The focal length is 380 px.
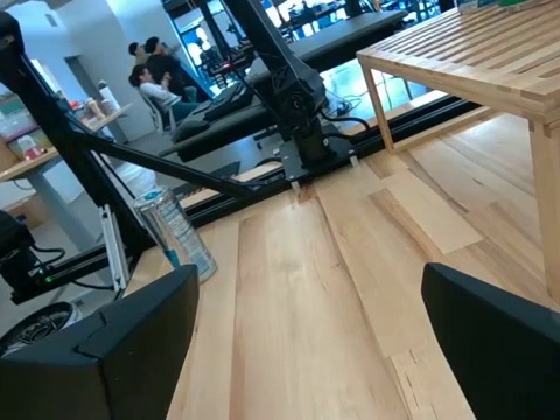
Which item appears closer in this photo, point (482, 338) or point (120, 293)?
point (482, 338)

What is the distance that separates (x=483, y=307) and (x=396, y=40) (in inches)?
19.89

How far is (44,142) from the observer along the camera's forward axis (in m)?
2.301

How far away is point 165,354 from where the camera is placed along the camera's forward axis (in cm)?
8.2

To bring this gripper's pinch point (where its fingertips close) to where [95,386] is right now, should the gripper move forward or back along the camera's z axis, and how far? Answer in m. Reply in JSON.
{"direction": "back", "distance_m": 0.052}

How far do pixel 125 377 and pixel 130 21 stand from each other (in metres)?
5.389

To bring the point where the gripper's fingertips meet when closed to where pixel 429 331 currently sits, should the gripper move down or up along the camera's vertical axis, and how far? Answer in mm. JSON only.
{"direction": "down", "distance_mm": 79}

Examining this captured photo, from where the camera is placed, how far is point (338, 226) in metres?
0.494

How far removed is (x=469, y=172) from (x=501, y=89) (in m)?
0.261

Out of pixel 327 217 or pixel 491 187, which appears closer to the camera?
pixel 491 187

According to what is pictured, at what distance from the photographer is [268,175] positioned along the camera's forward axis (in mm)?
697

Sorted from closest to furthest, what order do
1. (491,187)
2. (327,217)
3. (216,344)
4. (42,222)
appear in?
(216,344)
(491,187)
(327,217)
(42,222)

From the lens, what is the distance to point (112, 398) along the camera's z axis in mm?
63

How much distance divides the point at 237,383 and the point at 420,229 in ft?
0.823

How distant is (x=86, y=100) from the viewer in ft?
9.669

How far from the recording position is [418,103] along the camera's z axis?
2.295 feet

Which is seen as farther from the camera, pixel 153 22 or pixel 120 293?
pixel 153 22

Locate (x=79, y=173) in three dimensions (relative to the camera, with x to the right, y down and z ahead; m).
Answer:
(-0.328, -0.060, 0.616)

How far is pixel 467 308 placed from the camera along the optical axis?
0.277 feet

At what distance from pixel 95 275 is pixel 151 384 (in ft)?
2.360

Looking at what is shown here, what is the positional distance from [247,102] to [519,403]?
1130 mm

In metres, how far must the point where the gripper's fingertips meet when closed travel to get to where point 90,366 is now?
0.066

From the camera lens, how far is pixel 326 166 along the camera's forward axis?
0.631 meters

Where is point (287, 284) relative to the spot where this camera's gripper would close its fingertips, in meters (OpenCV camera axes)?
(-0.002, 0.066, 0.325)

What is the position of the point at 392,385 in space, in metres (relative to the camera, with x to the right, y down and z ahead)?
(0.083, 0.130, 0.279)

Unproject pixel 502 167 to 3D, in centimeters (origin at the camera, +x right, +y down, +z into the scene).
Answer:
(26.9, -5.2, 45.7)

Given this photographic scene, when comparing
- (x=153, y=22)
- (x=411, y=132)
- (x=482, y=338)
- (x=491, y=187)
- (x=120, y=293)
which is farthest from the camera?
(x=153, y=22)
